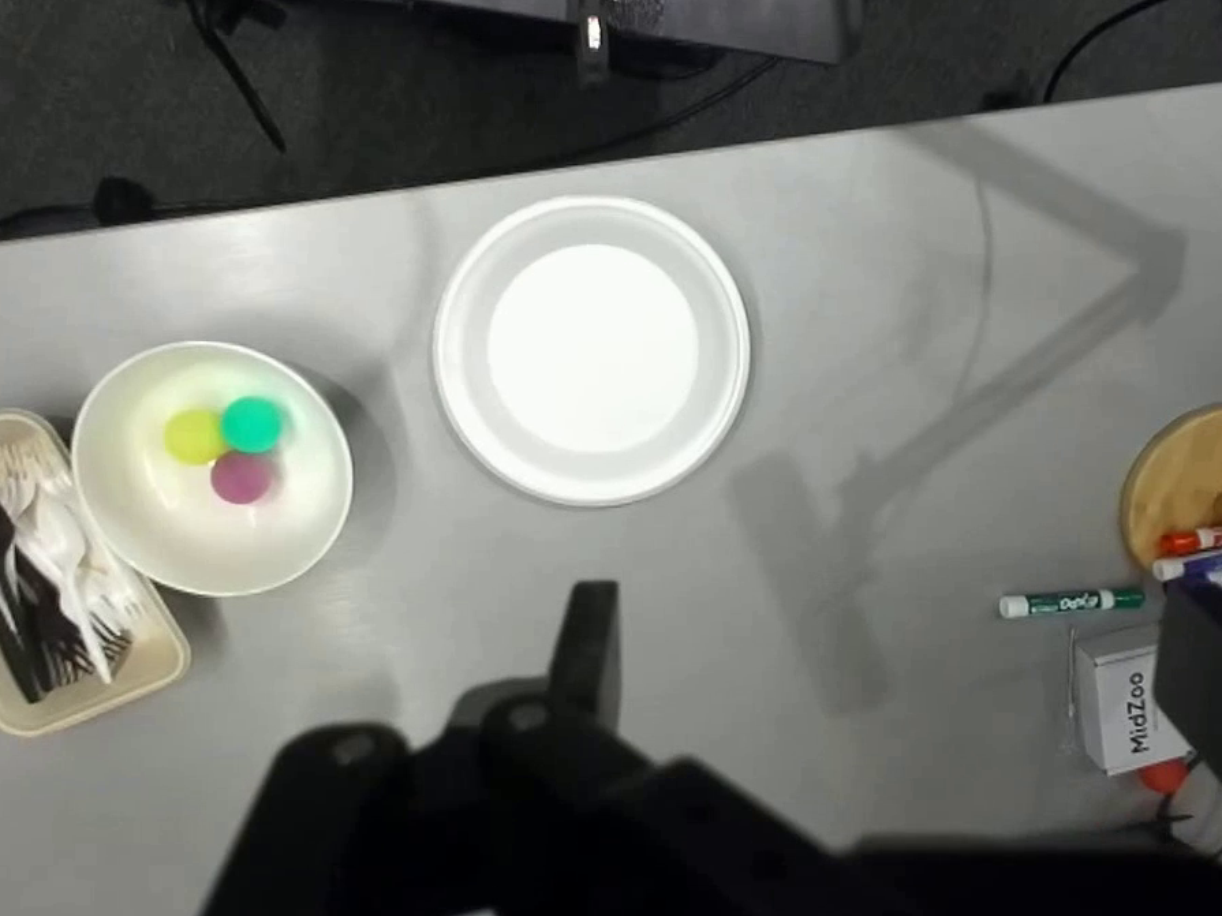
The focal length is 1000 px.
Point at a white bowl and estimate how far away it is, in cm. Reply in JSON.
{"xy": [204, 544], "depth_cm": 70.6}
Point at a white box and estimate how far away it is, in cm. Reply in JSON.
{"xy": [1131, 700], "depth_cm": 81.5}
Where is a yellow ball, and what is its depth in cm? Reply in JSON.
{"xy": [193, 437], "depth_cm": 68.9}
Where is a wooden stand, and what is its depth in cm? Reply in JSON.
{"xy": [1218, 456], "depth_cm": 80.8}
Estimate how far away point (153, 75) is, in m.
1.364
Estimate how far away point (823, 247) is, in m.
0.732
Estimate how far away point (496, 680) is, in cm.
79.7
